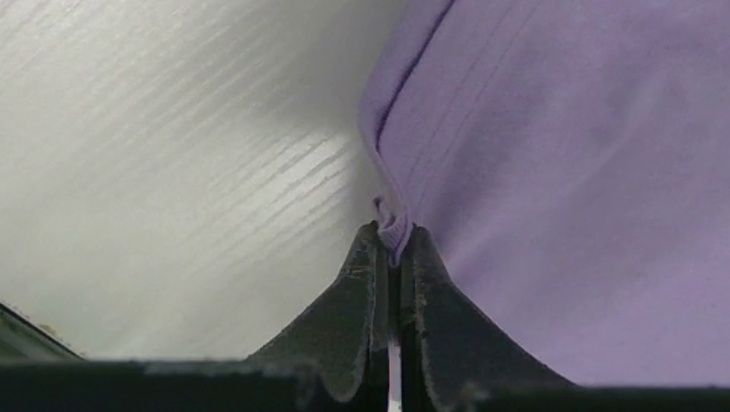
Estimate depth: pixel (32, 64). I need it in mm. Digits only. 158
Measure how much further back pixel (367, 139) is relative to pixel (412, 256). I need it in mm. Digits only. 52
How far away from the viewer does pixel (563, 313) sit in mm? Digits only. 208
how far between pixel (563, 313) and pixel (58, 310)
I need it in mm. Digits only. 151
